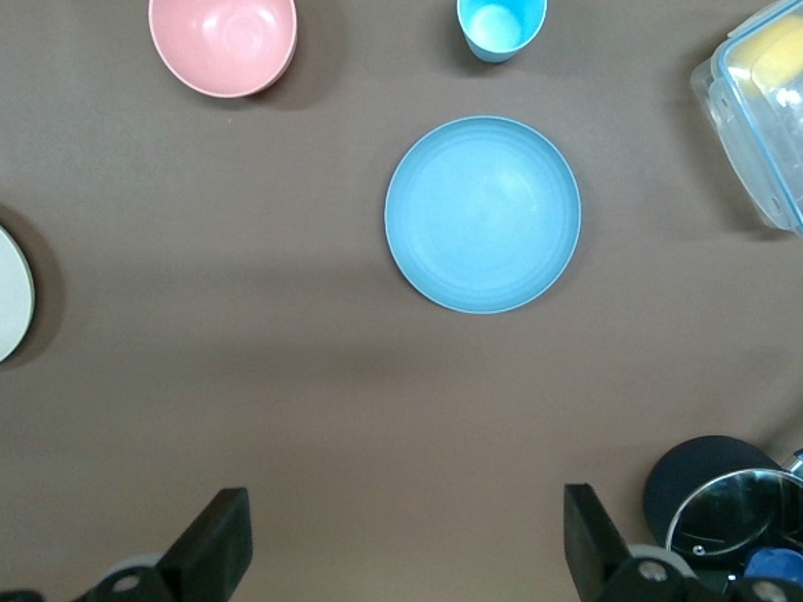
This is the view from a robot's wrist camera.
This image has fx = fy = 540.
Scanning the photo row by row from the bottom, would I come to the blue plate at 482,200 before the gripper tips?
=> no
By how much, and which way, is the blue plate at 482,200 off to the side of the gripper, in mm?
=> right 55
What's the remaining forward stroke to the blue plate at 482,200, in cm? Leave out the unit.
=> 40.6
